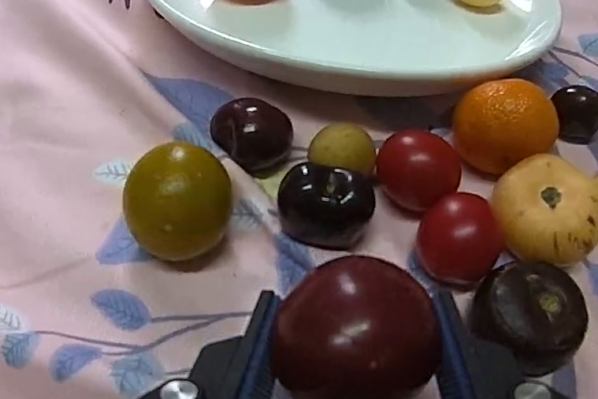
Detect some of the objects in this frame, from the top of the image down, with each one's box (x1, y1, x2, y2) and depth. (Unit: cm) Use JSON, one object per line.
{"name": "dark purple round fruit", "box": [210, 97, 293, 175], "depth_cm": 18.3}
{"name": "green round fruit", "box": [307, 122, 377, 176], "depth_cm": 17.9}
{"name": "red cherry tomato", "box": [376, 130, 462, 212], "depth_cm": 17.5}
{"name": "green round fruit", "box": [123, 142, 232, 262], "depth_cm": 14.4}
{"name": "dark purple round fruit", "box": [277, 162, 376, 250], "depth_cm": 15.7}
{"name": "red cherry tomato", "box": [416, 192, 505, 284], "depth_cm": 15.7}
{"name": "dark purple round fruit", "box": [469, 262, 589, 375], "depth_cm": 14.5}

